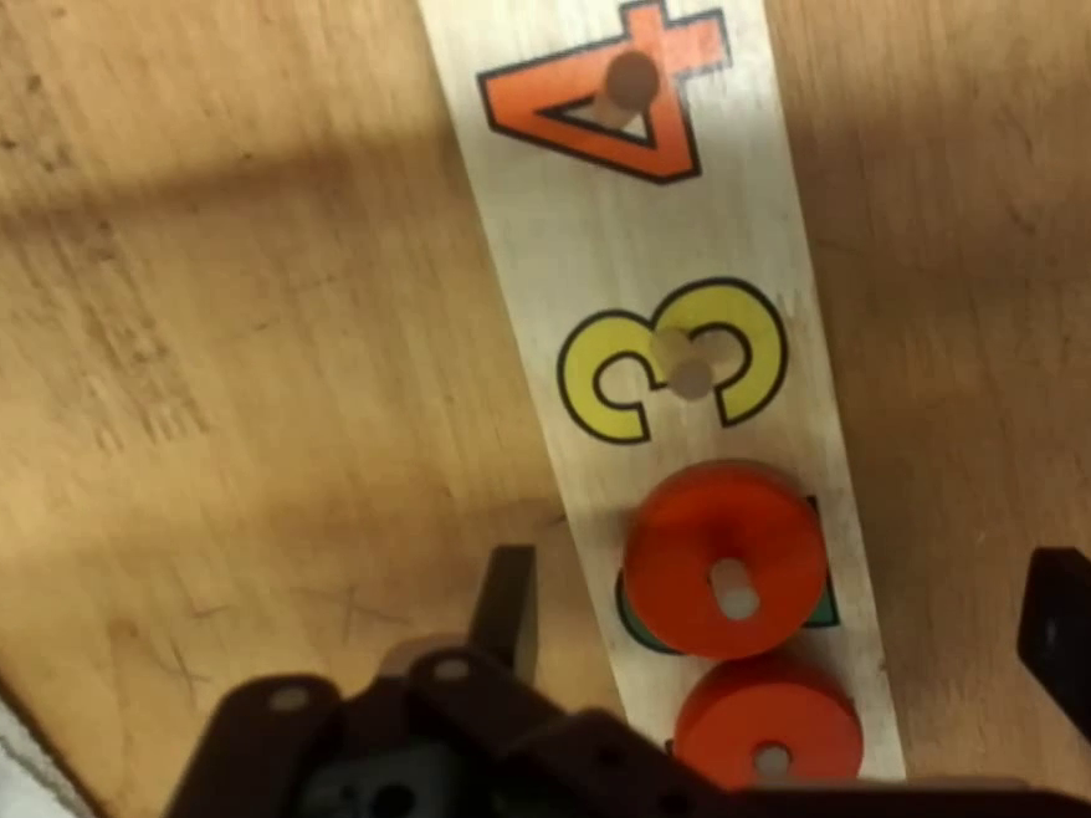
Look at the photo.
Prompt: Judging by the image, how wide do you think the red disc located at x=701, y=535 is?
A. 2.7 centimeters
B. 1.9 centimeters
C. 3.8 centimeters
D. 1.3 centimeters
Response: C

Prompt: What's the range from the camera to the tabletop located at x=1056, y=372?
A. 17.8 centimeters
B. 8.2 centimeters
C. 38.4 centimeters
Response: A

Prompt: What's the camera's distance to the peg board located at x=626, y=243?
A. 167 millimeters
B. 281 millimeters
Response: A

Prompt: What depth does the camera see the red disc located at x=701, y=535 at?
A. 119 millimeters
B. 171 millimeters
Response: B

